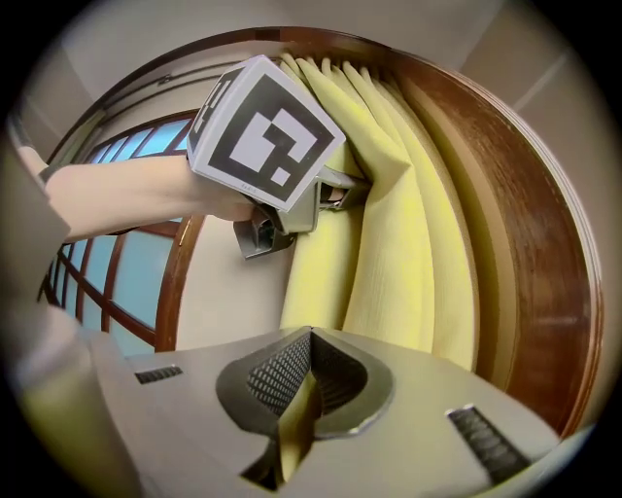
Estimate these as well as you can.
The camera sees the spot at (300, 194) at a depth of 105mm.
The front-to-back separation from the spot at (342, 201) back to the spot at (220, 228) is 120mm.
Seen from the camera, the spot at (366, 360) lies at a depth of 59mm.
